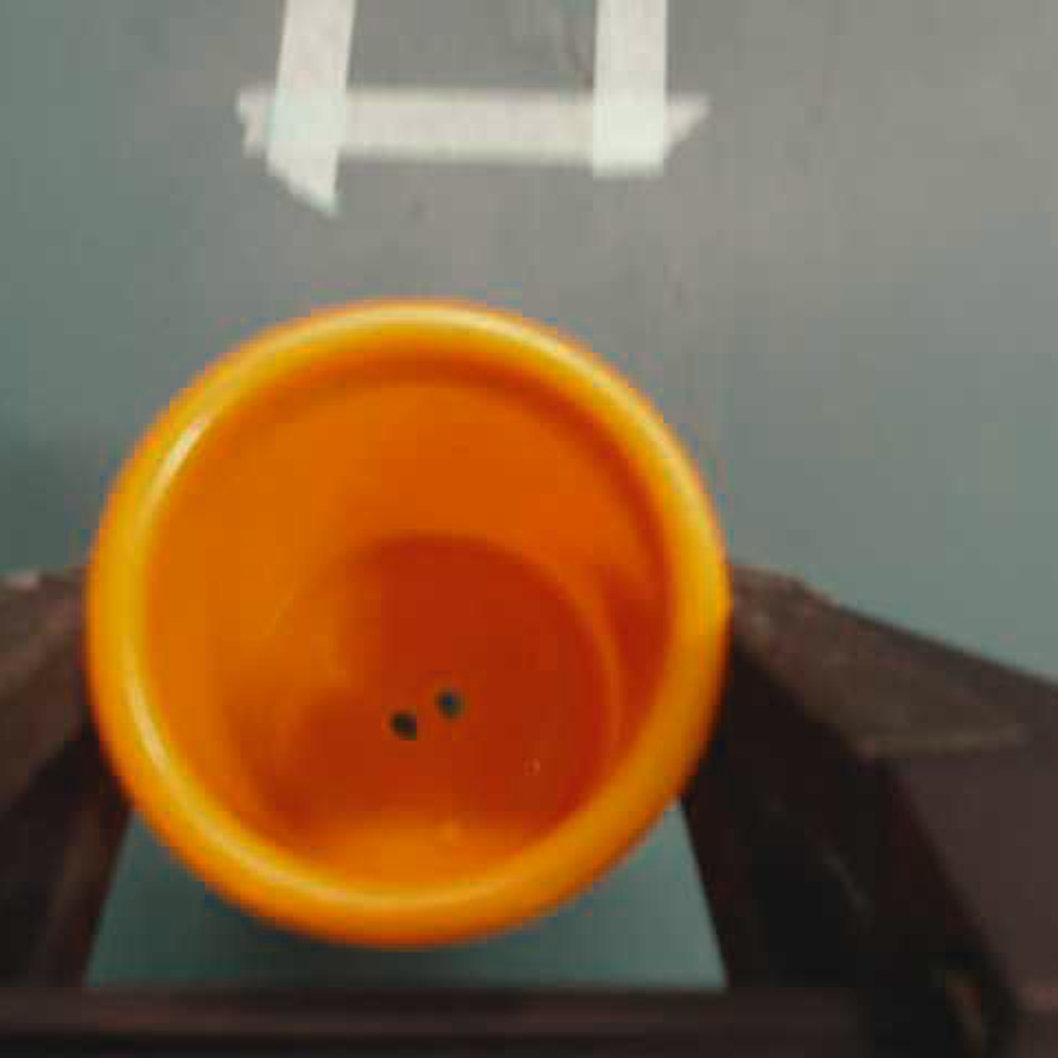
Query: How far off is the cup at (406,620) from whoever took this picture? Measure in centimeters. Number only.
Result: 15.8
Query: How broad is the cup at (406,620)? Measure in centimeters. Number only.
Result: 5.4
